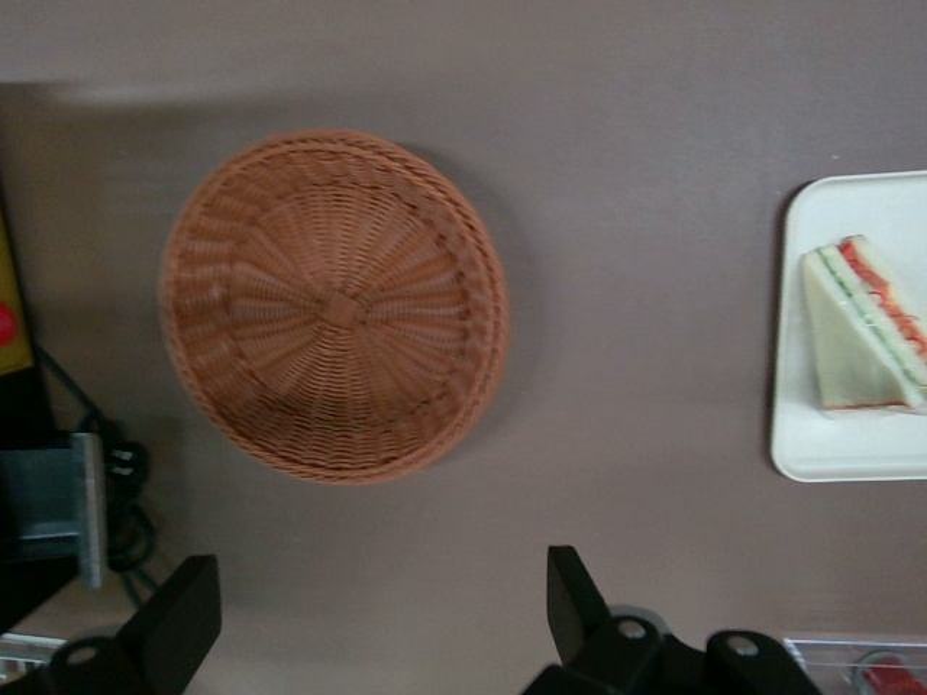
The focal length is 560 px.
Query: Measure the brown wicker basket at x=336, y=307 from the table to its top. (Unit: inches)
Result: around 2.4 inches
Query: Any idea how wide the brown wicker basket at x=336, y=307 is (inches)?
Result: around 11.3 inches
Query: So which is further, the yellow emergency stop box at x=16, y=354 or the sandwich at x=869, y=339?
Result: the yellow emergency stop box
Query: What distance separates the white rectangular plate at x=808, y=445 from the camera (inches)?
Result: around 19.9 inches
